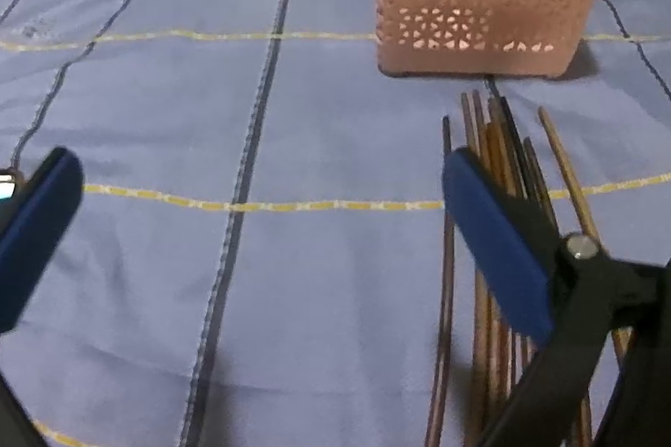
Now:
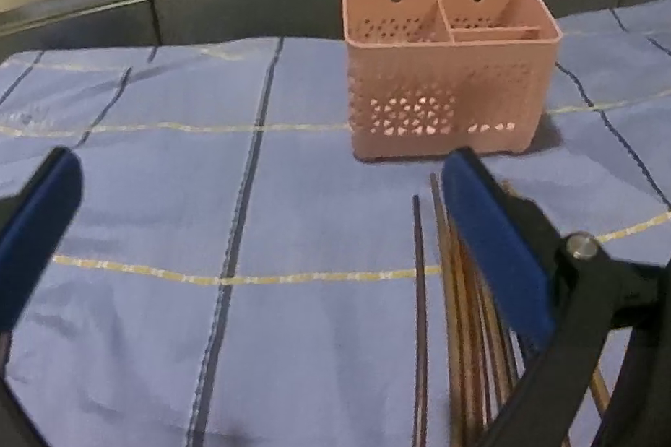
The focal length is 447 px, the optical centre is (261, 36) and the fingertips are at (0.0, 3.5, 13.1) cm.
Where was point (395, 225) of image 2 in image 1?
[423, 148]
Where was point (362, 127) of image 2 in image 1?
[390, 37]
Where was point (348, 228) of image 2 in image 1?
[373, 150]
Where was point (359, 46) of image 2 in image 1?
out of view
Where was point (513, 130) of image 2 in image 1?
[550, 52]
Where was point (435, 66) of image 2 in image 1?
out of view
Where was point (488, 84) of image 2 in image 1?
out of view
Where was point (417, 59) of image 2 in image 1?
out of view
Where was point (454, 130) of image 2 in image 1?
[489, 47]
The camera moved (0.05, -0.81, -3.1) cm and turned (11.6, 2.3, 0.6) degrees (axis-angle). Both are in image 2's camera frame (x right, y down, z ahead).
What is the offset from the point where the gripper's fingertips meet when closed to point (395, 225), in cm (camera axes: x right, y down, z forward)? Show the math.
In image 1: (423, 148)
Lens distortion: too large to triangulate
Depth by eye ≈ 27.3 cm
Right of the camera ≈ 9.0 cm
Down from the camera ≈ 12.7 cm
From the fingertips = (right, down, depth) - fingertips = (9.0, 12.7, 27.3) - (0.0, 3.5, 13.1) = (9.0, 9.2, 14.2) cm
Between the fingers? no
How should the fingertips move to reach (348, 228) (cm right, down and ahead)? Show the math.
In image 1: (373, 150)
Lens distortion: too large to triangulate
Depth by eye ≈ 27.6 cm
Right of the camera ≈ 5.8 cm
Down from the camera ≈ 12.9 cm
From the fingertips = (right, down, depth) - fingertips = (5.8, 12.9, 27.6) - (0.0, 3.5, 13.1) = (5.8, 9.4, 14.5) cm
Between the fingers? no
